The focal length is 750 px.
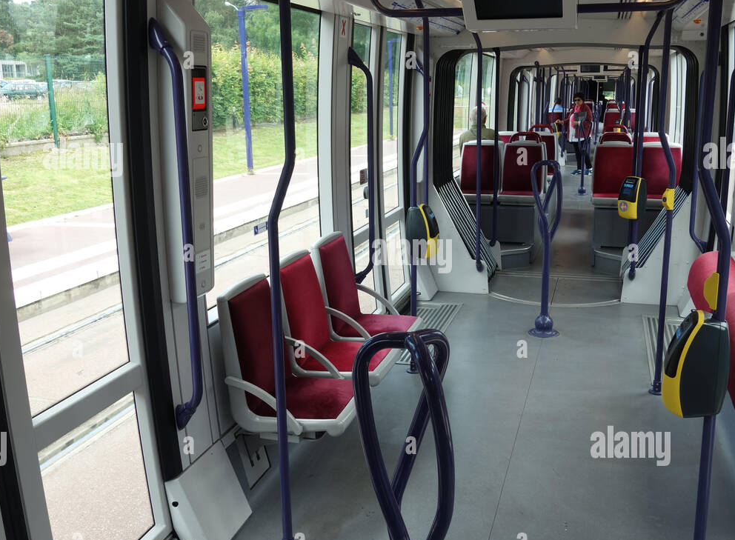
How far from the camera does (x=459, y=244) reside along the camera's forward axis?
7.37 metres

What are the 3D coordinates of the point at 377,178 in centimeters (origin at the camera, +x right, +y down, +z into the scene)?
(8, -74, 604)

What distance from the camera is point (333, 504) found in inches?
144

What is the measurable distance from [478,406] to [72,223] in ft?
9.06

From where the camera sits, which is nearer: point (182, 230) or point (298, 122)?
point (182, 230)

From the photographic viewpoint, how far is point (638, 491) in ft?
11.9

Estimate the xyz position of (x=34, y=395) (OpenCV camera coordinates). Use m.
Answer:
(-1.17, 0.44, 2.70)

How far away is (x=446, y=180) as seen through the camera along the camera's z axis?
774cm

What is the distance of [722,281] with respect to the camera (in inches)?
92.2

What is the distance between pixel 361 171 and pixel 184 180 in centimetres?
303

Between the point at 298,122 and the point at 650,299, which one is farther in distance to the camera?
the point at 650,299

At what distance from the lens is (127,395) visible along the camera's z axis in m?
3.15

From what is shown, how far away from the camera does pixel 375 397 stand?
16.3 ft

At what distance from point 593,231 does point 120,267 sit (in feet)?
20.4

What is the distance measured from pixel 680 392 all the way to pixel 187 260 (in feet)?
6.40

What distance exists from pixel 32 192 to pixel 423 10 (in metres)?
2.07

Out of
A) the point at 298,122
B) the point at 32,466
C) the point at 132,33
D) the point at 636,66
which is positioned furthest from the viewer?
the point at 636,66

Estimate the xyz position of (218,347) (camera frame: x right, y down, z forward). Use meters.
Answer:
(-0.72, 0.38, 3.69)

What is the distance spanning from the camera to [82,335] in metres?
2.98

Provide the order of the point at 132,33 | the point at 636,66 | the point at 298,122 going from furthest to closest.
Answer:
the point at 636,66 > the point at 298,122 > the point at 132,33

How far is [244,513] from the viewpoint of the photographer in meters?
3.54

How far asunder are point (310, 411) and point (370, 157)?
7.79 ft

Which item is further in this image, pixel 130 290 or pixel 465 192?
pixel 465 192
